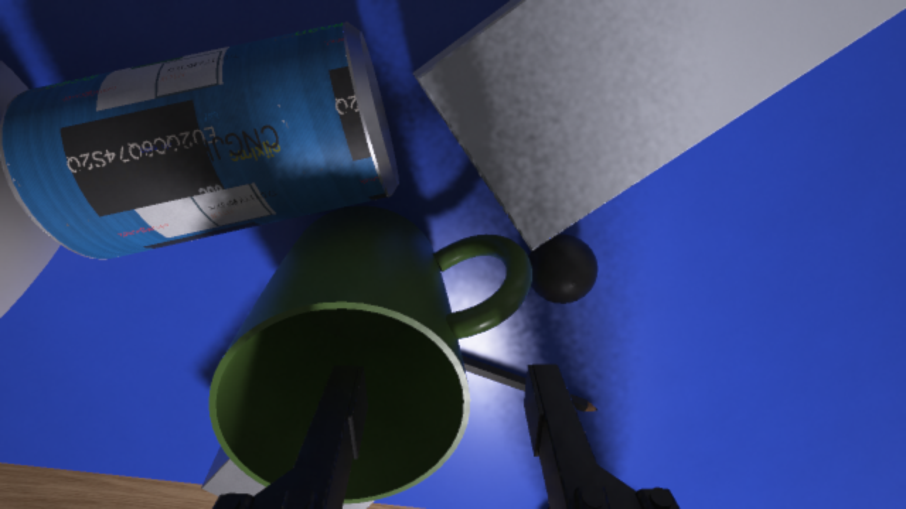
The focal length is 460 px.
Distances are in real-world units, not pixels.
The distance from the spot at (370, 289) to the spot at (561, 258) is 0.108 metres.
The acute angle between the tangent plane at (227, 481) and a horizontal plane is 0 degrees.
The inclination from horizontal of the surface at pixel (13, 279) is 82 degrees.
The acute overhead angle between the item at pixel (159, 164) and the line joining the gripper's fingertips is 11 degrees.
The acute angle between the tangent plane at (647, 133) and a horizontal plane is 0 degrees.
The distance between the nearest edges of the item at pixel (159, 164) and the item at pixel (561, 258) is 0.078 metres.
